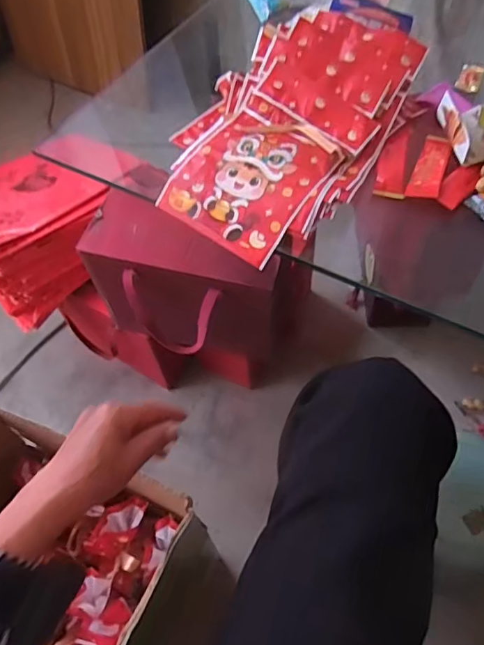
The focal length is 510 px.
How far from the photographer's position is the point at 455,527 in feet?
2.274

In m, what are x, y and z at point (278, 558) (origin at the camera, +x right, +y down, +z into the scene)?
(0.028, 0.178, 0.386)

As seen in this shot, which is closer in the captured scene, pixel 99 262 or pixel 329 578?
pixel 329 578

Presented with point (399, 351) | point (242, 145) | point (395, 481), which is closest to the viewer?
point (395, 481)

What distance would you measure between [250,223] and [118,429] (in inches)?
9.46

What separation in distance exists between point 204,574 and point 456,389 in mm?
547

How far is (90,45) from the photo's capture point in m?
1.289

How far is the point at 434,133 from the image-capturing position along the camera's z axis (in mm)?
568

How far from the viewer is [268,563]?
15.22 inches

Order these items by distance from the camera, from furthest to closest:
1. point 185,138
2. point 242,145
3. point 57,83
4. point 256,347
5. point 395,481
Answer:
point 57,83 → point 256,347 → point 185,138 → point 242,145 → point 395,481

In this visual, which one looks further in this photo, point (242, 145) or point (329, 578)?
point (242, 145)

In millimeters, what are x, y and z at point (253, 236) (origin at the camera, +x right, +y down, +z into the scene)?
(12, -87, 514)

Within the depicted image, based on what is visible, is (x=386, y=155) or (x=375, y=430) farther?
(x=386, y=155)

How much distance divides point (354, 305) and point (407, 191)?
0.474m

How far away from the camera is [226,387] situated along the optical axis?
35.91 inches

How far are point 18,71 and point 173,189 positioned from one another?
47.27 inches

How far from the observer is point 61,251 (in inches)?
31.21

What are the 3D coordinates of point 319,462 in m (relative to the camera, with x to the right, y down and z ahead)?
(0.061, 0.110, 0.399)

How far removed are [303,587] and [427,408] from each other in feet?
0.577

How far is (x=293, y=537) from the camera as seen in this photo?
388 millimetres

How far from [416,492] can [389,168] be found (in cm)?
33.1

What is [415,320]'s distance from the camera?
933 millimetres

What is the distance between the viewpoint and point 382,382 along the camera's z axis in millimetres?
418
